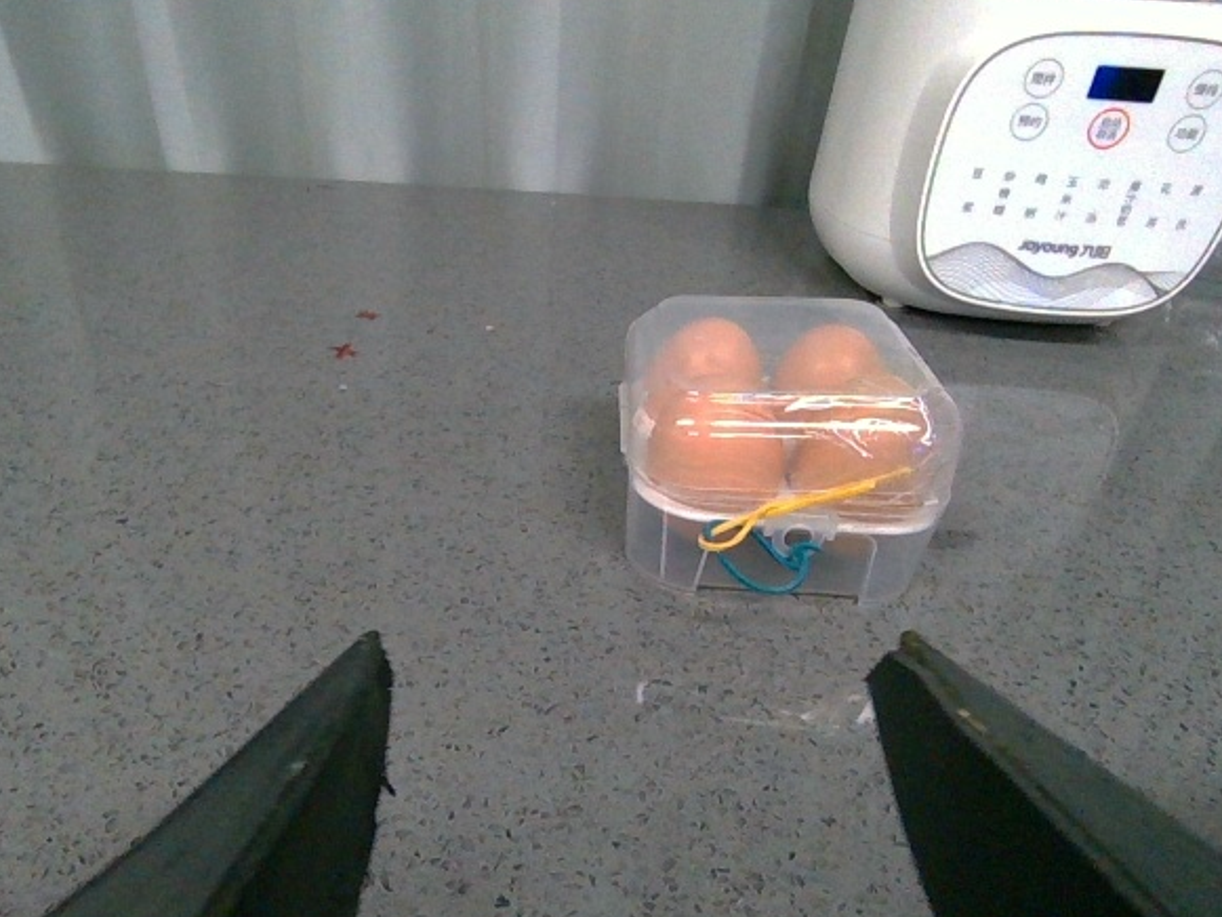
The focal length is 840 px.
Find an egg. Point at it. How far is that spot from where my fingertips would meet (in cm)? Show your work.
Where the fingertips would meet: pixel (627, 662), depth ≈ 10.2 cm
Egg: pixel (833, 352), depth ≈ 28.8 cm
Ahead = object depth - fingertip depth = 28.8 - 10.2 = 18.6 cm
Right of the fingertips ≈ 8.7 cm
Down from the fingertips ≈ -6.7 cm
Total distance = √(ahead² + right² + down²) = √(18.6² + 8.7² + (-6.7)²) = 21.6 cm
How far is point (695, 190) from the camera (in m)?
0.698
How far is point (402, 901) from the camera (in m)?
0.176
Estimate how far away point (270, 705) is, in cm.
21.9
